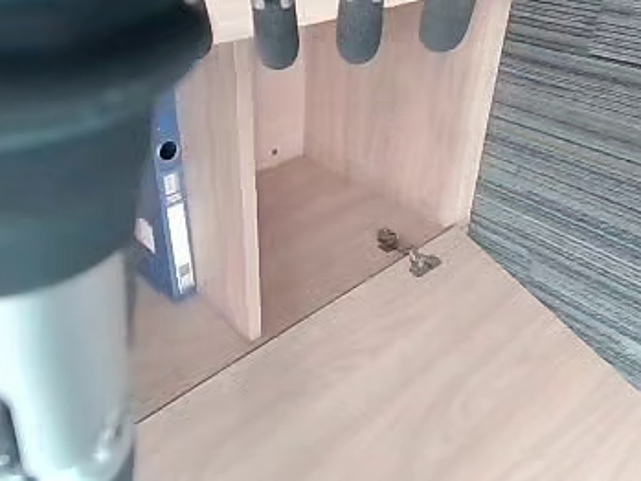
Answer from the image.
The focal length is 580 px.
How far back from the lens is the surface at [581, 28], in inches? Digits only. 28.0
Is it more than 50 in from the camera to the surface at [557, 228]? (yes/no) no
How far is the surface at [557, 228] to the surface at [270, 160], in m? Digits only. 0.417
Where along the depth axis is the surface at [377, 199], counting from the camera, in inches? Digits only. 35.1
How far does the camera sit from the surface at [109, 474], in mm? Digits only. 83
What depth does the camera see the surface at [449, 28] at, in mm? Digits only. 189
